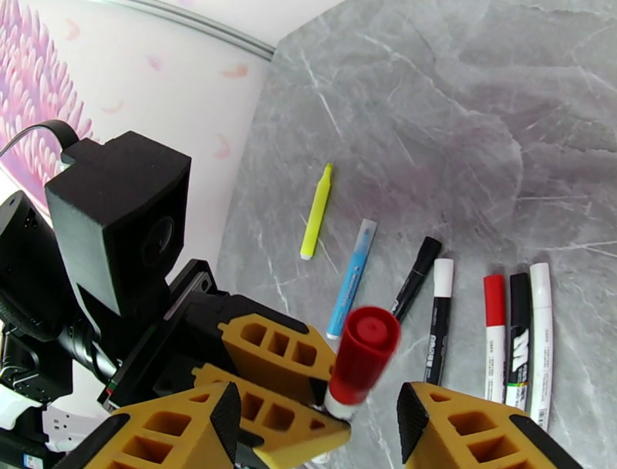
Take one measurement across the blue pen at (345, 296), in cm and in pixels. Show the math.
True span ≈ 13.2 cm
Edge pixels: (332, 339), (370, 221)
Span in the image = sqrt((370 - 332)^2 + (339 - 221)^2) = 124 px
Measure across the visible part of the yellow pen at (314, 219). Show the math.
True span ≈ 12.2 cm
Edge pixels: (305, 259), (329, 164)
Span in the image = sqrt((329 - 305)^2 + (259 - 164)^2) = 98 px
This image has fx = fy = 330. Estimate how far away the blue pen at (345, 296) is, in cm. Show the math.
Depth = focal length * true span / span in the image = 330 * 13.2 / 124 = 35.1 cm
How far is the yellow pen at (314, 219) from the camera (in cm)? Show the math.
Depth = focal length * true span / span in the image = 330 * 12.2 / 98 = 41.1 cm
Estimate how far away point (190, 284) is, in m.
0.159
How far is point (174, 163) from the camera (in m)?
0.090
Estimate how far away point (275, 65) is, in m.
0.638
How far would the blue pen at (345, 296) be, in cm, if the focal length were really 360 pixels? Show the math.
Depth = focal length * true span / span in the image = 360 * 13.2 / 124 = 38.3 cm
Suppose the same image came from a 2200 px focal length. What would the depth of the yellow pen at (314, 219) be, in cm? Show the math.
Depth = focal length * true span / span in the image = 2200 * 12.2 / 98 = 273.9 cm
